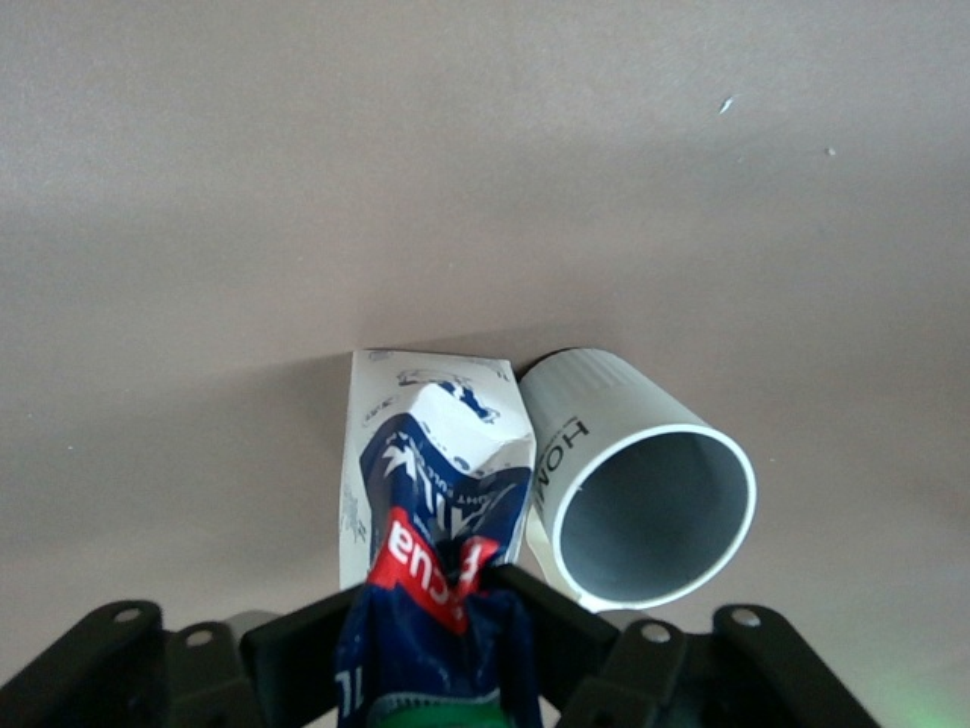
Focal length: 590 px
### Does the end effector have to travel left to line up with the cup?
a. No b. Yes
a.

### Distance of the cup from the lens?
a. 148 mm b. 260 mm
b.

